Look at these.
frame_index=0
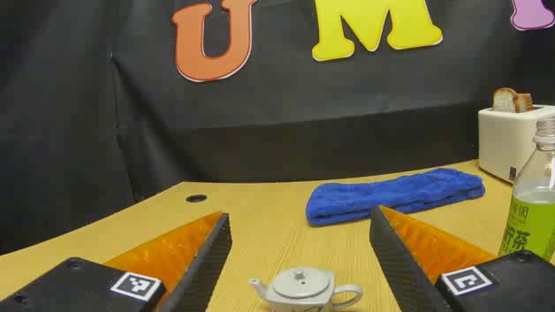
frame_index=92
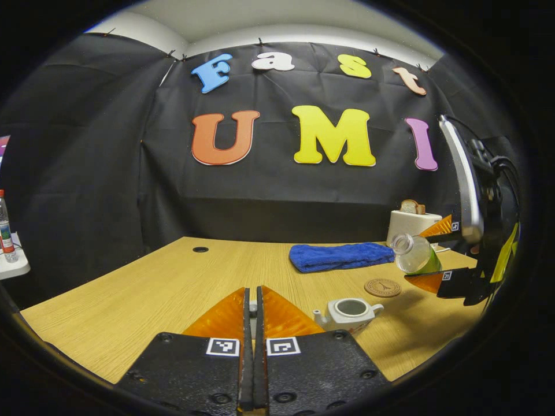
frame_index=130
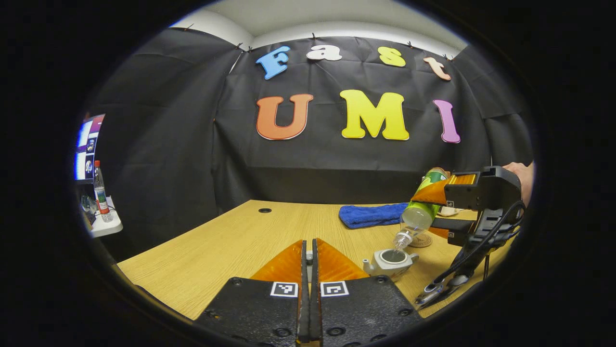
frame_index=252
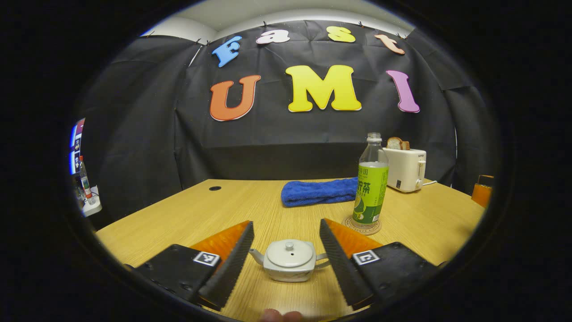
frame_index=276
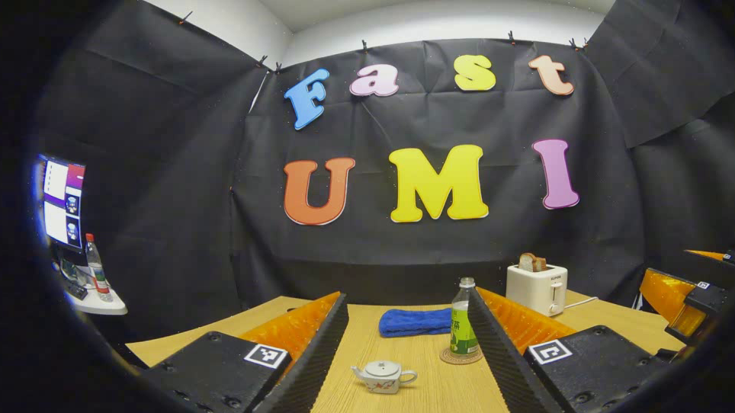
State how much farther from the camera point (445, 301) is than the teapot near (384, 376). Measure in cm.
45.8
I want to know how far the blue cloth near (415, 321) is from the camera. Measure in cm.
55.8
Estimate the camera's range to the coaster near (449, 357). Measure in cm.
38.3
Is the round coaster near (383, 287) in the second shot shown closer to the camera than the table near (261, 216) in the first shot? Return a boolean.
True
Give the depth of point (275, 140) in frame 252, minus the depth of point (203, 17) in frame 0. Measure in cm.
-12.2
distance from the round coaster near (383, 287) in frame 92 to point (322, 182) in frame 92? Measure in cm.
47.5
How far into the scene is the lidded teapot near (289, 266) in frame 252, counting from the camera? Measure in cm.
10.1
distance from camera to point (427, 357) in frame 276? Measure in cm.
40.2
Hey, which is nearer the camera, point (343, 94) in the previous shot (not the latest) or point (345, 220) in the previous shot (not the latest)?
point (345, 220) in the previous shot (not the latest)
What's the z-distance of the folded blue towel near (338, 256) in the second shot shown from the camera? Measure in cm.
44.3
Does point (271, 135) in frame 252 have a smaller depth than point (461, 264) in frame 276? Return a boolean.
True
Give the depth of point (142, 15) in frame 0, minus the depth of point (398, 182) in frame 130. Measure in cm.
14.6
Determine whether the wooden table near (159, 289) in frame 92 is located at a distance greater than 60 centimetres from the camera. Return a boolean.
False
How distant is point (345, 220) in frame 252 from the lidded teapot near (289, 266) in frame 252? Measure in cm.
20.6
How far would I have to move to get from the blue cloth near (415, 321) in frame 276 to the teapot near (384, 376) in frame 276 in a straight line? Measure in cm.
30.2
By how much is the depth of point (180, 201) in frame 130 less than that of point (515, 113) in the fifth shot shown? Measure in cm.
22.0
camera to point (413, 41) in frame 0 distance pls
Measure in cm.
56.4
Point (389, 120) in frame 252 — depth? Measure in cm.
51.3
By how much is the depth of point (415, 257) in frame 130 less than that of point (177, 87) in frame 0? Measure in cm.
65.2
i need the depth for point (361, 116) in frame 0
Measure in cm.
64.8
